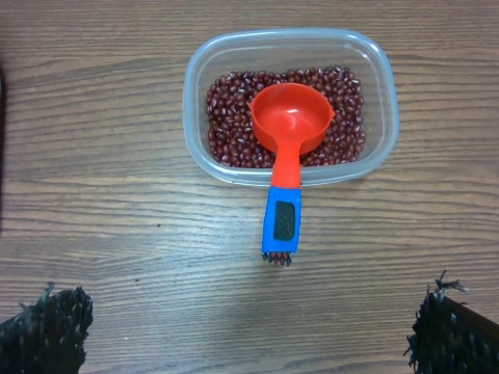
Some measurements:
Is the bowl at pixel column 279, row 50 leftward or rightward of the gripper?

Right, I think.

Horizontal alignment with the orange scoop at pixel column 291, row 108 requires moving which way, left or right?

Going by the photo, right.

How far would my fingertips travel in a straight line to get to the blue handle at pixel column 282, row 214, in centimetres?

Around 12.5 centimetres, I'd say.

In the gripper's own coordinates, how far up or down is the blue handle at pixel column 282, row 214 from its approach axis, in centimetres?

It's 3.6 centimetres down.

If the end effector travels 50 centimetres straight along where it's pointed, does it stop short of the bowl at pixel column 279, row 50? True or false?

false

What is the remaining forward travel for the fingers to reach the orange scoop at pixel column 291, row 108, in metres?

0.224 metres forward.

